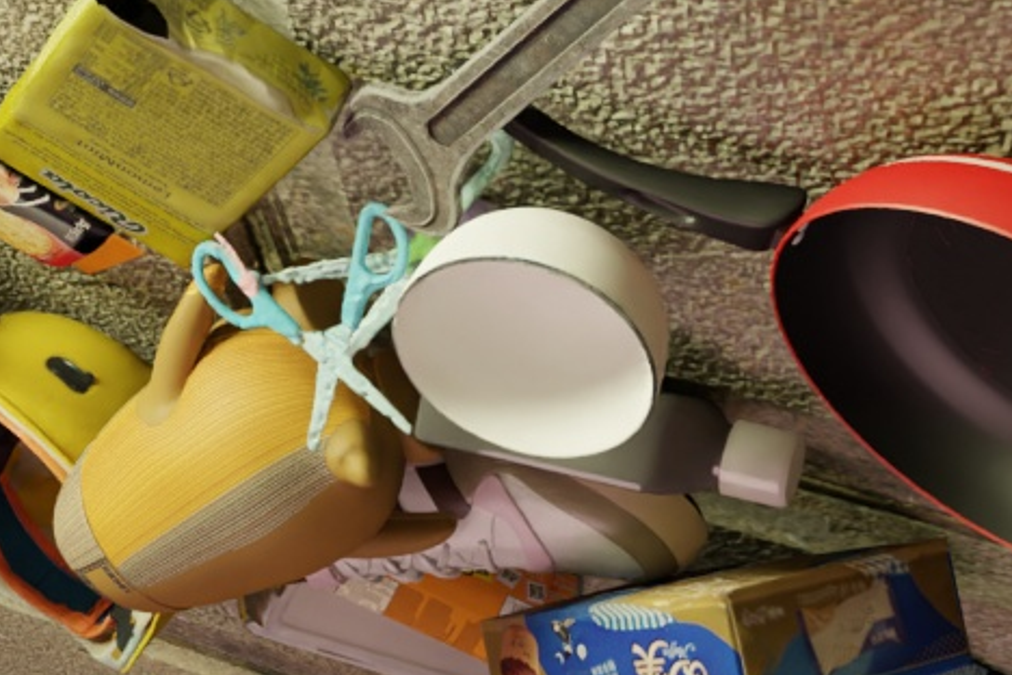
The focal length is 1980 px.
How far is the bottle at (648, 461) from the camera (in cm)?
95.3
